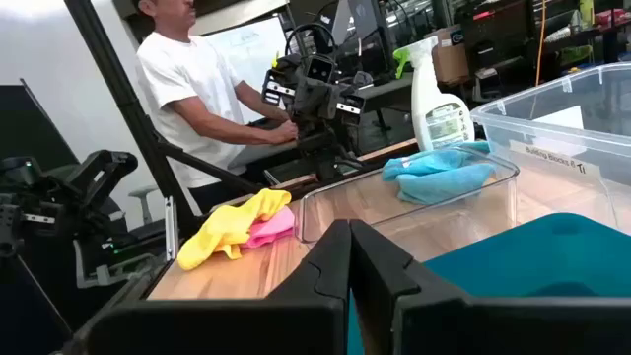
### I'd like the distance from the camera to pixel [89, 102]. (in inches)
98 in

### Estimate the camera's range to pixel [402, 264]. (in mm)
73 mm

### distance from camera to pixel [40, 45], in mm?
2349 mm

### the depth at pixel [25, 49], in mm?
2335 mm

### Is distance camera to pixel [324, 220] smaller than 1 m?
Yes

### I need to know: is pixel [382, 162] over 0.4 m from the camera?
Yes

